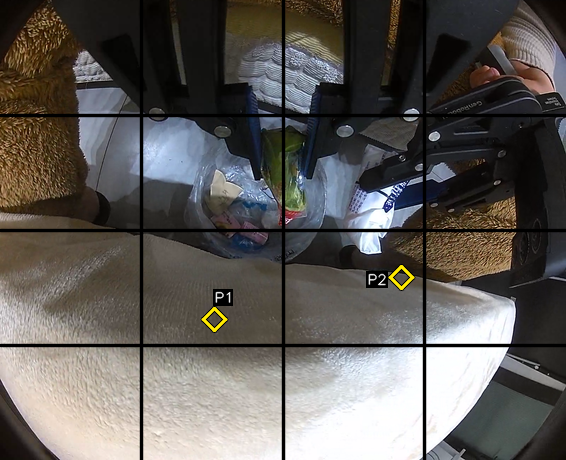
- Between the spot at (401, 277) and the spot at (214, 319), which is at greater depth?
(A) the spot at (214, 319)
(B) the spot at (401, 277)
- B
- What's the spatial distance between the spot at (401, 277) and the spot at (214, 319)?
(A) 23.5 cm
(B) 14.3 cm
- A
